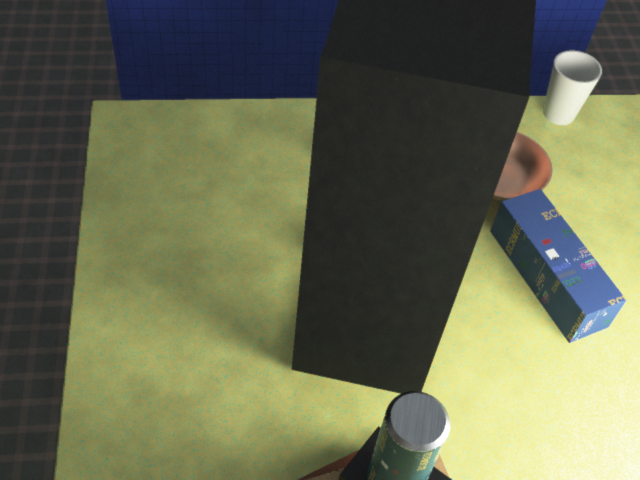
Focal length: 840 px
Q: Kindly provide the distance between the cup at <569, 91> and the can at <409, 438>.
A: 81.5 cm
Q: How far from the spot at pixel <525, 447> is the box at <556, 265>?
A: 24.4 cm
Q: How far does the spot at pixel <525, 447> lie from the point of view of this shot?
A: 103.0 cm
Q: I'd like to know the distance between the spot at pixel <598, 253> and the spot at pixel <226, 166>.
A: 56.4 cm
Q: Estimate how far from the lens the cup at <569, 91> is.
A: 130.8 cm
Q: Say the depth of the can at <409, 438>.
A: 66.5 cm
Q: Taking 200 cm as the threshold, is the box at <556, 265> beyond it from the camera? (yes/no)
A: no
Q: Find the distance between the spot at pixel <327, 375> and the spot at pixel <500, 298>.
A: 27.4 cm
